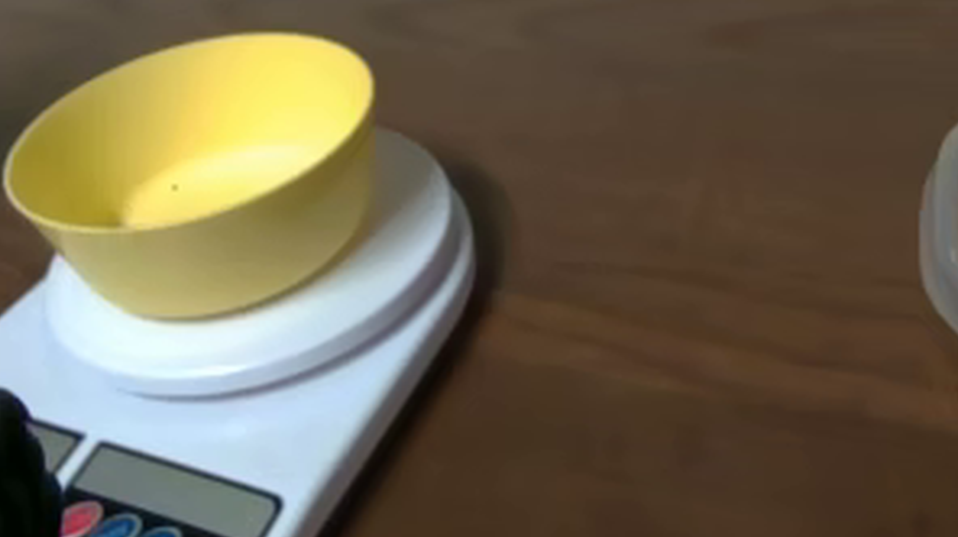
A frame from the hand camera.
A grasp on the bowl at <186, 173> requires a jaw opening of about 10.5 centimeters.
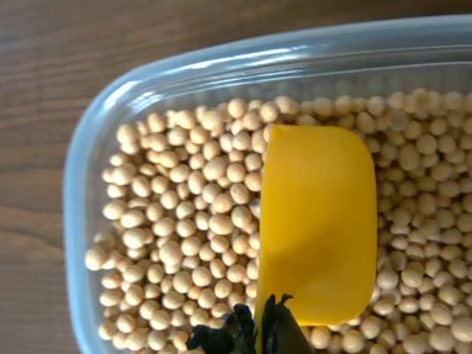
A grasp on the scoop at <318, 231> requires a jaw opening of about 3.3 centimeters.
